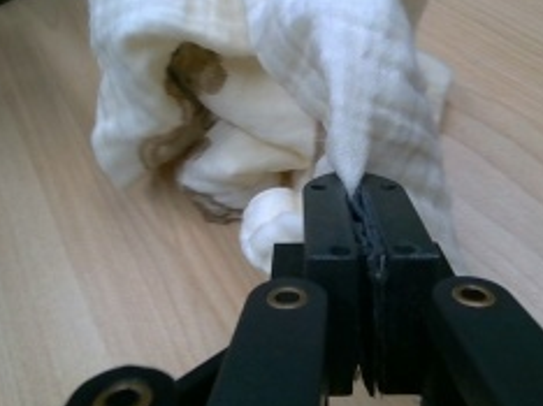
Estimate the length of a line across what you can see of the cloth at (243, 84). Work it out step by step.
True size ≈ 13.3 cm
Endpoints: (99, 86), (445, 82)
Size in the image = √((445 − 99)² + (86 − 82)²) = 346 px
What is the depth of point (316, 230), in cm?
8.6
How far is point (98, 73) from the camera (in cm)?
26.7
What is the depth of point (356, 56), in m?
0.115
